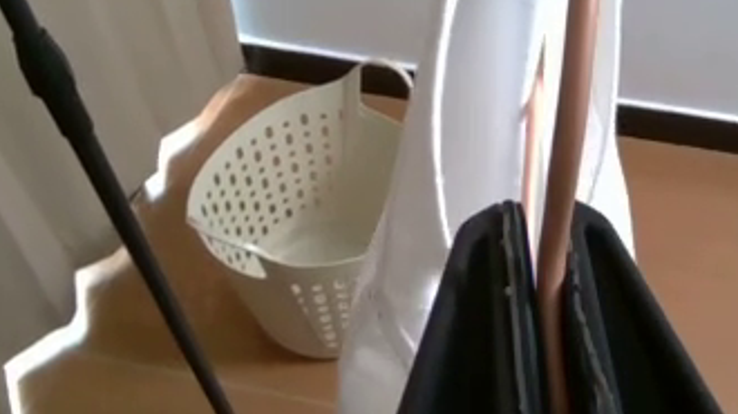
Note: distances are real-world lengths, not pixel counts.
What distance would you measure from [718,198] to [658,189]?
0.129 meters

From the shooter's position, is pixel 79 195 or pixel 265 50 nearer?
pixel 79 195

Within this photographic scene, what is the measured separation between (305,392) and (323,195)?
391 millimetres

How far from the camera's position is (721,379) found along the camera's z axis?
1205mm

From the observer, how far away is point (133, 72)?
1455 millimetres

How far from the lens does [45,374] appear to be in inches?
54.33

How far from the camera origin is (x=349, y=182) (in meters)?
1.475

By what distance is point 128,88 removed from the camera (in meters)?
1.449

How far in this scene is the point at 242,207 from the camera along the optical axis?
1.363 m

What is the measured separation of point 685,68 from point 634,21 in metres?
0.150

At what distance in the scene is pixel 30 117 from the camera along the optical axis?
1215 millimetres

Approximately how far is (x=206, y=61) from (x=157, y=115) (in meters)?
0.196

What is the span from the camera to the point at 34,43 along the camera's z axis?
0.629 metres

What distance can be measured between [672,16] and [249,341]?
1.006 metres

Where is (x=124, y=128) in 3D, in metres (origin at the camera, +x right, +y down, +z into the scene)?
(-0.449, -0.143, 1.456)

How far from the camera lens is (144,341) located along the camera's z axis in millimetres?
1406

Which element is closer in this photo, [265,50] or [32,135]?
[32,135]

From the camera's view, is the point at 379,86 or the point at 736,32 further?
the point at 379,86

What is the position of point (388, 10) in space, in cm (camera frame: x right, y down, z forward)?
(4.6, -42.3, 161.7)

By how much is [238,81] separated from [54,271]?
0.679 meters

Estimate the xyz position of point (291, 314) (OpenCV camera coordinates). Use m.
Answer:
(-0.123, 0.178, 1.221)
